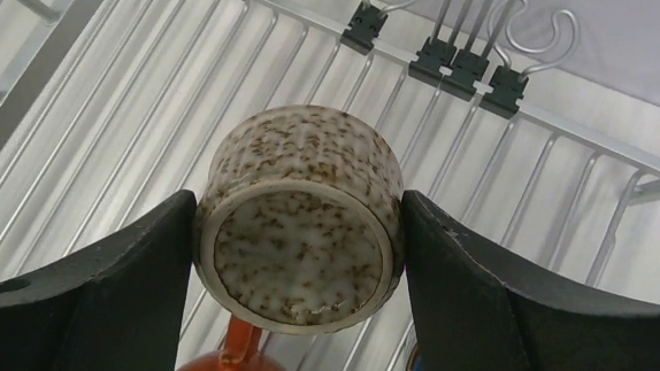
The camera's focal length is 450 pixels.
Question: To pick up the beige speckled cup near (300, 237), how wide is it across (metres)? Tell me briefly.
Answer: The estimated width of the beige speckled cup near (300, 237) is 0.058m.

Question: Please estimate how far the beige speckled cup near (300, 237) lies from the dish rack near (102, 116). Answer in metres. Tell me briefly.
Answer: The beige speckled cup near (300, 237) and the dish rack near (102, 116) are 0.276m apart.

